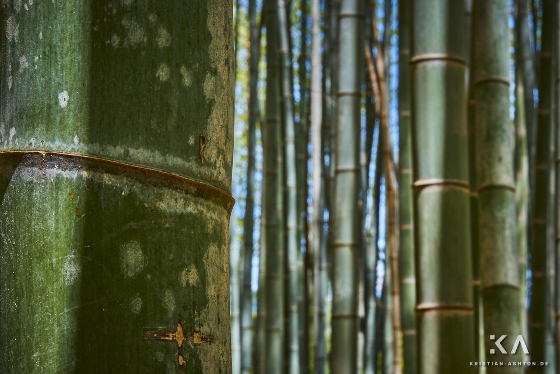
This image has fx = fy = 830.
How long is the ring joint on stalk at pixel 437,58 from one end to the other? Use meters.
0.12
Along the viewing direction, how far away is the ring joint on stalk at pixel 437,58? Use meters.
1.81
